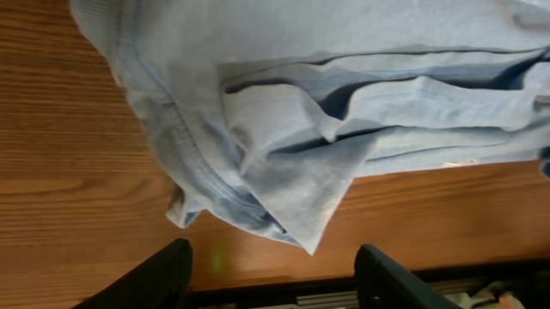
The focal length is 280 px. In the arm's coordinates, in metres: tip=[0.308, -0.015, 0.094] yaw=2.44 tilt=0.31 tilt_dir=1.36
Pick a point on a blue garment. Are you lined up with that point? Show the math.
Blue garment: pixel (298, 95)
Going straight down, the gripper lands at: (254, 129)
Offset right in the picture: about 0.023 m
Offset up in the picture: about 0.018 m
Picture right, in the arm's axes = (cos(yaw), sin(yaw)) = (cos(2.44), sin(2.44)) = (-0.764, 0.645)
Picture up, in the arm's axes = (-sin(yaw), cos(yaw)) = (-0.645, -0.764)
Move = offset right * picture right + offset up * picture up = 0.023 * (-0.764, 0.645) + 0.018 * (-0.645, -0.764) = (-0.029, 0.001) m
New position = tip + move = (0.308, -0.015) + (-0.029, 0.001) = (0.279, -0.014) m
Distance to move = sqrt((-0.029)^2 + 0.001^2) = 0.029 m
Lined up (within 0.02 m)? 0.029 >= 0.02, so no
